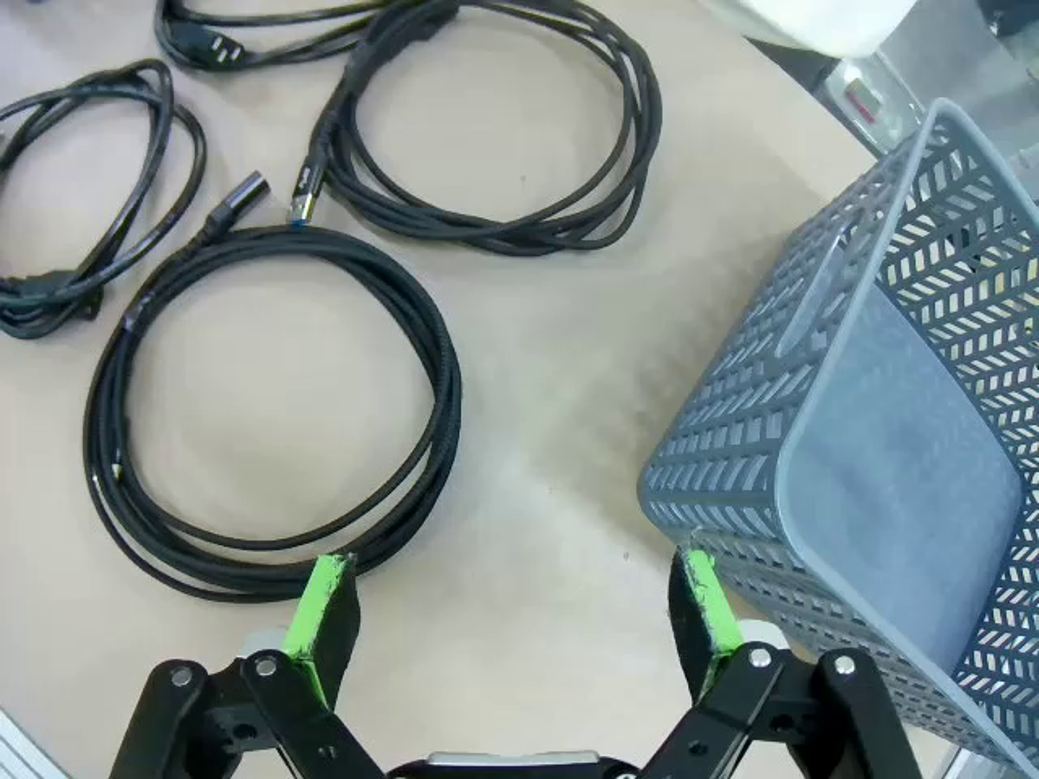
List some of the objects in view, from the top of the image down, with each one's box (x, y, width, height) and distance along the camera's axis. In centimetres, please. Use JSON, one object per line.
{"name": "coiled black cable", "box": [291, 0, 371, 256], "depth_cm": 26.1}
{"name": "coiled black cable", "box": [154, 0, 236, 71], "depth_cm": 22.7}
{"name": "coiled black cable", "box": [0, 60, 206, 279], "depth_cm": 20.5}
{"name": "gray plastic basket", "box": [640, 101, 399, 675], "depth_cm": 28.7}
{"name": "coiled black cable", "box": [83, 174, 378, 428], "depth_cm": 21.2}

